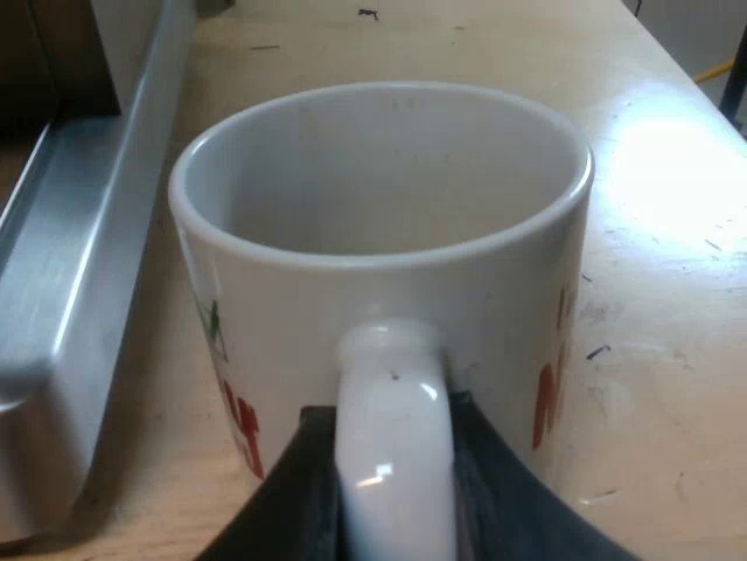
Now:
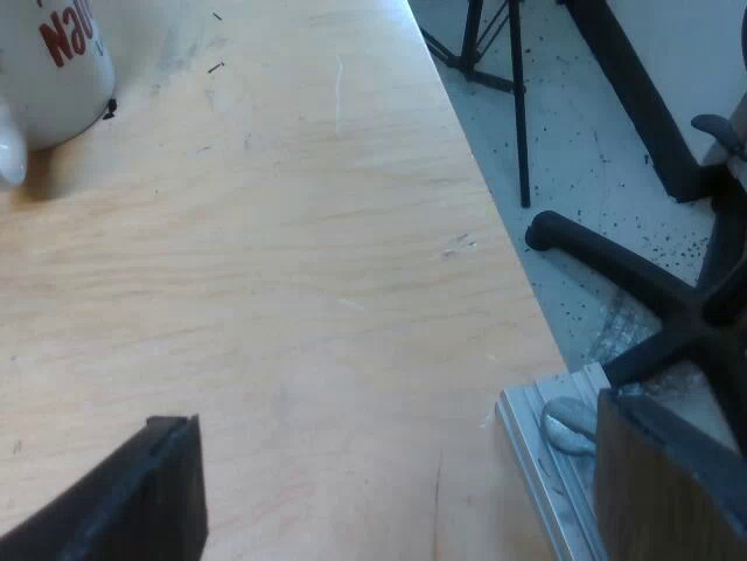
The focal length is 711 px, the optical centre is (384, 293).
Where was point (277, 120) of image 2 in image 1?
[716, 457]
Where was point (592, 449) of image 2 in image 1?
out of view
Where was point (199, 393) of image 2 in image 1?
out of view
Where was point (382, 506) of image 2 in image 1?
out of view
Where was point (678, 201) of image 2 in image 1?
out of view
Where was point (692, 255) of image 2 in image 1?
out of view
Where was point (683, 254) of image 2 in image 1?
out of view
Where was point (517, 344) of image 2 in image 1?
out of view
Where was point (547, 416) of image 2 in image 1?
out of view
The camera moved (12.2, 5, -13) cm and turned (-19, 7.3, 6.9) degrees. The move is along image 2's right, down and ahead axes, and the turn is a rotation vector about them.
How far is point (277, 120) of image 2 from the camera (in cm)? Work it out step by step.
Same point in image 1: (716, 457)
Lens distortion: small
Corrected for the turn = (716, 457) rotated by (19, -7.3, -6.9) degrees = (610, 183)
Parallax in x = 610 - 277 = 333 px
Pixels from centre = 610 - 384 = 226 px
Depth = (focal length × move right - pixels from centre × move ahead) / parallax = (711 × 12.2 - 226 × (-13)) / 333 = (8674.2 - (-2938)) / 333 = 11612.2 / 333 = 34.9 cm
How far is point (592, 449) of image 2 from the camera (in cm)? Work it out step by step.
Same point in image 1: out of view, so can't triangulate
Depth ≈ 25.0 cm
